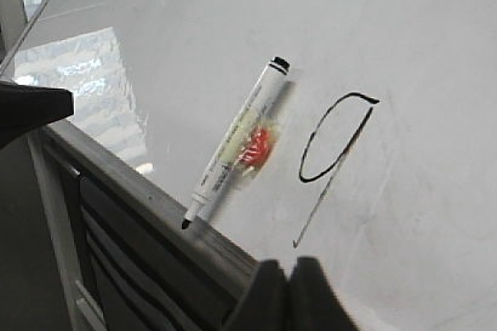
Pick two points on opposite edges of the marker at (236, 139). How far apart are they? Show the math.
True size ≈ 13.8 cm
Edges: (183, 229), (284, 60)
Size in pixels = √((284 − 183)² + (229 − 60)²) = 197 px
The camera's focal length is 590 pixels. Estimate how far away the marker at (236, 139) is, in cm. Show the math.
Depth = focal length × true size / size in pixels = 590 × 13.8 / 197 = 41.3 cm
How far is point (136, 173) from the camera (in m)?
0.525
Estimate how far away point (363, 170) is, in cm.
35.6
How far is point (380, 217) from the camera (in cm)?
33.3
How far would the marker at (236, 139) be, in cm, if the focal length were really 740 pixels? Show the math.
Depth = focal length × true size / size in pixels = 740 × 13.8 / 197 = 51.8 cm
